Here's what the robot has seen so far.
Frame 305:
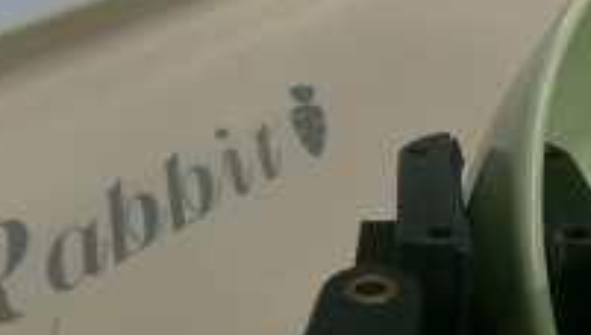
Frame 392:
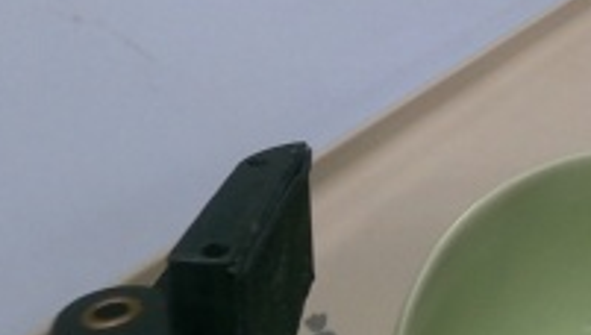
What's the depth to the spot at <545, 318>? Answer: ~6.6 inches
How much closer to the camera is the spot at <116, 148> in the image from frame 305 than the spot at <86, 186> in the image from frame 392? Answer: 2.7 inches
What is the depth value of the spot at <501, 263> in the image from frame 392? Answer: ~5.7 inches
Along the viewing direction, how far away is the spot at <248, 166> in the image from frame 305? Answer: ~6.2 inches
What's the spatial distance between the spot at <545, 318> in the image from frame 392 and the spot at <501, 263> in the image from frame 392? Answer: ~1.4 inches
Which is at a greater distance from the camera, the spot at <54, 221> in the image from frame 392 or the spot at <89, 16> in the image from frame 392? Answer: The spot at <89, 16> in the image from frame 392
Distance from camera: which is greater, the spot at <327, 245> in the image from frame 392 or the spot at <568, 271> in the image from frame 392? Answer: The spot at <327, 245> in the image from frame 392
